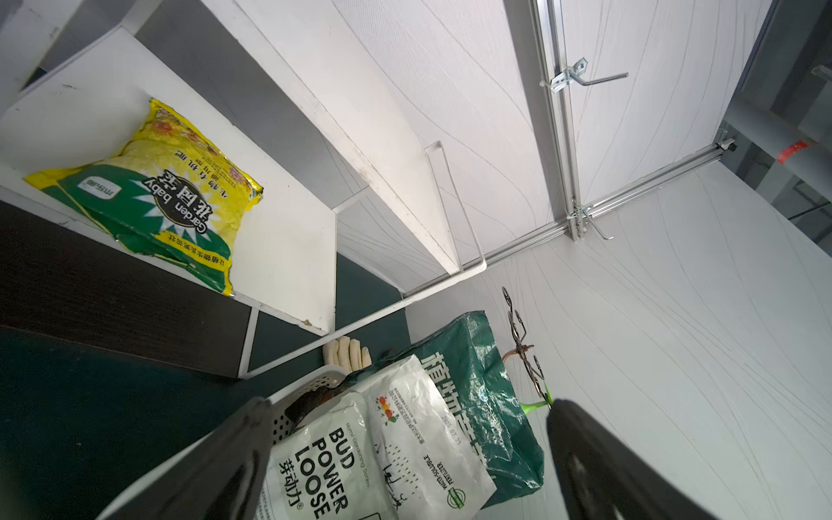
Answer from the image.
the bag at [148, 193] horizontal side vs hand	left
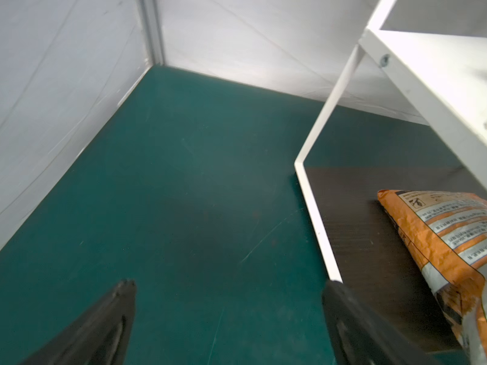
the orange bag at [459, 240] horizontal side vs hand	right
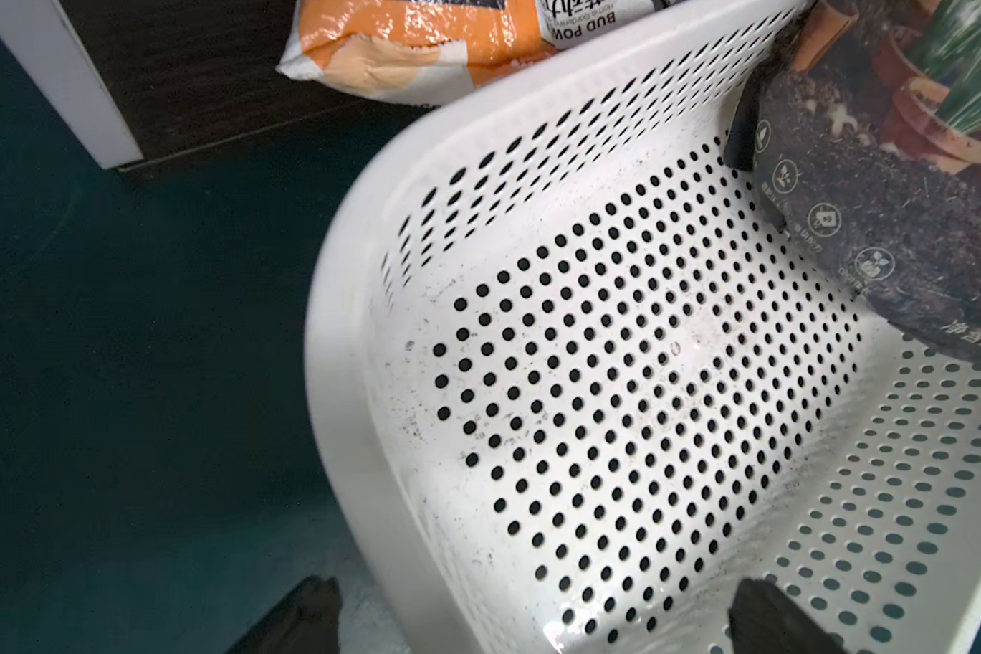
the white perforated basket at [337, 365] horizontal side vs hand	left
